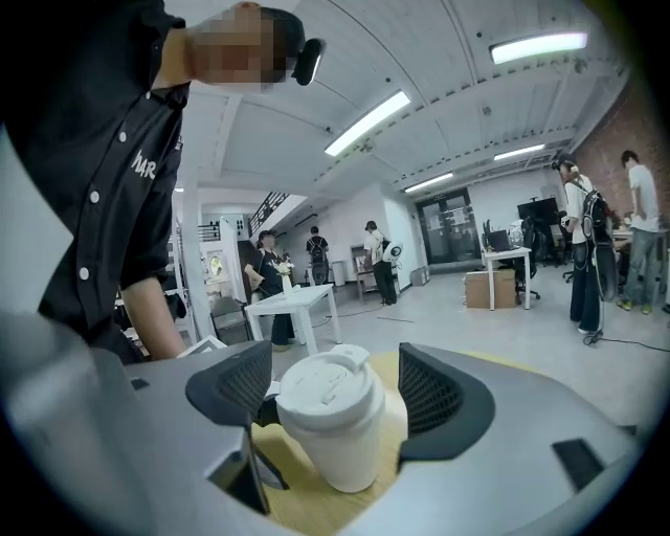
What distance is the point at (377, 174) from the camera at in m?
3.79
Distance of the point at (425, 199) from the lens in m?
4.87
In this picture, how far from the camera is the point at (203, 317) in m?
1.97
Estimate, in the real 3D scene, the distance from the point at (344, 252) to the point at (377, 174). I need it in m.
2.36
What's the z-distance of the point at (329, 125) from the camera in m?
1.90
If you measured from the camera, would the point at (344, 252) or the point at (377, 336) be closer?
point at (377, 336)
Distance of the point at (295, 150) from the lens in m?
2.34
